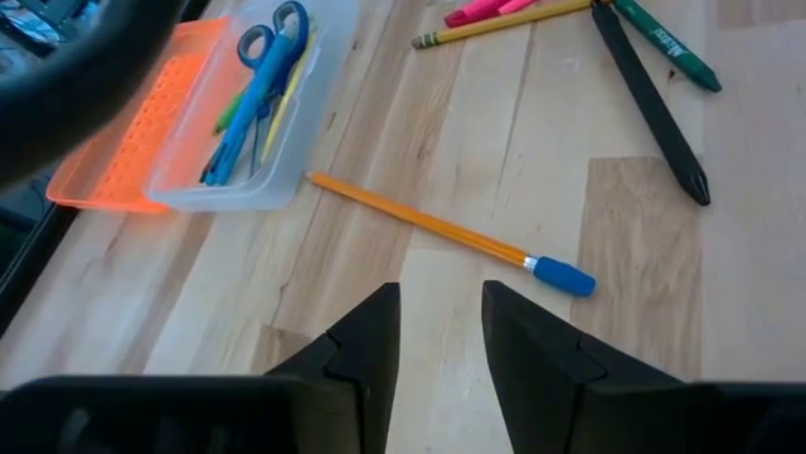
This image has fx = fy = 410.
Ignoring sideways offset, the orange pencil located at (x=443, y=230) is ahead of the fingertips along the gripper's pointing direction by 0.11 m.
